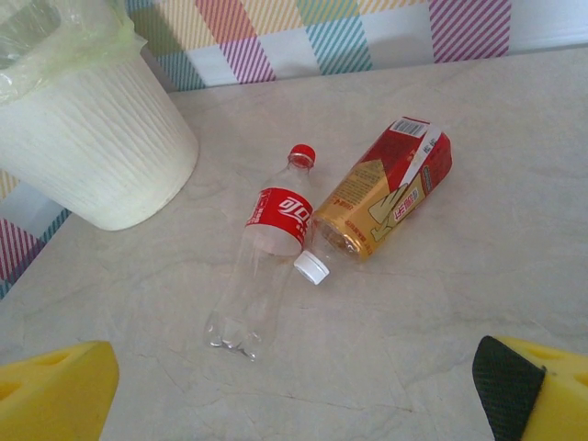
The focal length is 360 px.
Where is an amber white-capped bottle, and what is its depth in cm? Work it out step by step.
Position in the image: (381, 197)
Edges: (305, 276), (438, 127)
Span in the image = √((438 - 305)² + (276 - 127)²) = 200 px
Actual span ≈ 18.2 cm
Depth = focal length · actual span / span in the image = 360 · 18.2 / 200 = 32.8 cm
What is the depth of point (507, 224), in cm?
31.7
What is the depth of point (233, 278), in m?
0.397
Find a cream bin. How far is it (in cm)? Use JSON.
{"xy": [92, 156], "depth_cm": 43.7}
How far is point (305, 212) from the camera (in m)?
0.370
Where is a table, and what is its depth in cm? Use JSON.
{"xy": [478, 276], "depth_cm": 30.2}
